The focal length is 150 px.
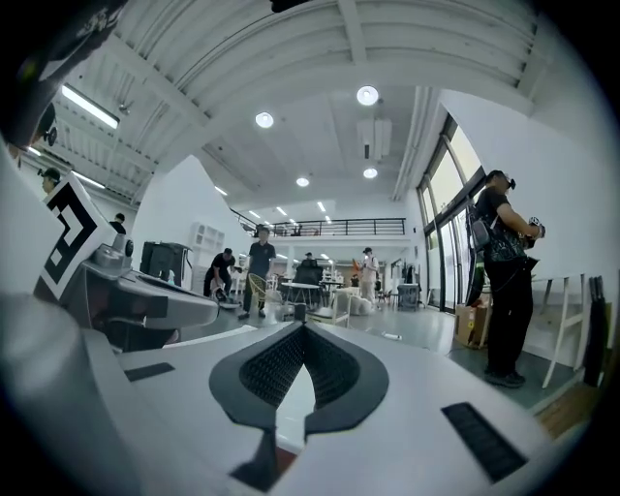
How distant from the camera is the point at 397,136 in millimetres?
3413

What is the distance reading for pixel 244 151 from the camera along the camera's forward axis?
4981 millimetres

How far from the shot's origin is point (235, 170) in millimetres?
5967

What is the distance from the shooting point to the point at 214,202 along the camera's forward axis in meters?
3.919

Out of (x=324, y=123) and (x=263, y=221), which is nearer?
(x=324, y=123)

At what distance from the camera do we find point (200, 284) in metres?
3.070

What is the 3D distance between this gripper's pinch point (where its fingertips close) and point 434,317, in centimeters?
388.9

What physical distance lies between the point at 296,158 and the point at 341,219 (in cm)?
324.1

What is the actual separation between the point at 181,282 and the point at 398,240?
21.677 feet

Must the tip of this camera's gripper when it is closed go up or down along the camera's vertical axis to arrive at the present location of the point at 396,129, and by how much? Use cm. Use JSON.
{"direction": "up", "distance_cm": 360.5}

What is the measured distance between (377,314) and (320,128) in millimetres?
5587

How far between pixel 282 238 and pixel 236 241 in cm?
235.9

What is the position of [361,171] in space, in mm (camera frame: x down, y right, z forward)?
(-3185, 2189, 5390)

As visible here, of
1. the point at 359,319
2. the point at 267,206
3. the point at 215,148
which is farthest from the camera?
the point at 267,206

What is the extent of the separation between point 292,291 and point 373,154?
5.097 meters

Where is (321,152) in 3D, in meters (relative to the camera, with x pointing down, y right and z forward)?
(-3.622, 0.485, 4.869)

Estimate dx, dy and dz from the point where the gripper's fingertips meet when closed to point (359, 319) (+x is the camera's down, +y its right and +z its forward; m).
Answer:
(1.316, 1.031, 2.562)

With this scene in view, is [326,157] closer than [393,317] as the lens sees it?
No

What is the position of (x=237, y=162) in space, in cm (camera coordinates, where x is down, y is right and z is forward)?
(-384.4, -306.9, 552.5)

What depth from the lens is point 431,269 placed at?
149.19 inches

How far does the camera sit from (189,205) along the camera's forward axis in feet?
10.039

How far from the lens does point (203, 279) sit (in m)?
3.200

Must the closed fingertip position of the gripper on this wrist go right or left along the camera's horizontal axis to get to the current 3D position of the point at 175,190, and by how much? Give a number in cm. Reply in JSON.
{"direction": "left", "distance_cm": 306.1}

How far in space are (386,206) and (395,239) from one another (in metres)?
1.607

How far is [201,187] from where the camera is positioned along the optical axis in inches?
132.49

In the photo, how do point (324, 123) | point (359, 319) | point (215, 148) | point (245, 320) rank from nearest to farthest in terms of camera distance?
point (245, 320)
point (359, 319)
point (324, 123)
point (215, 148)

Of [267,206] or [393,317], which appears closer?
[393,317]
